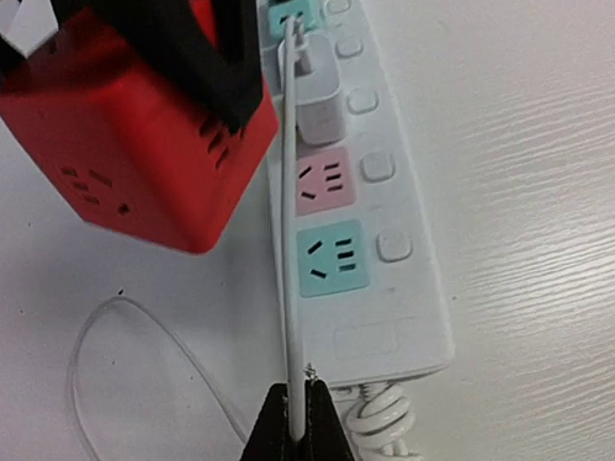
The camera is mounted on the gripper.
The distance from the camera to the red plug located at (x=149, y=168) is nine centimetres.
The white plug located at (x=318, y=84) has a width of two centimetres.
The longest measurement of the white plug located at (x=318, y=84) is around six centimetres.
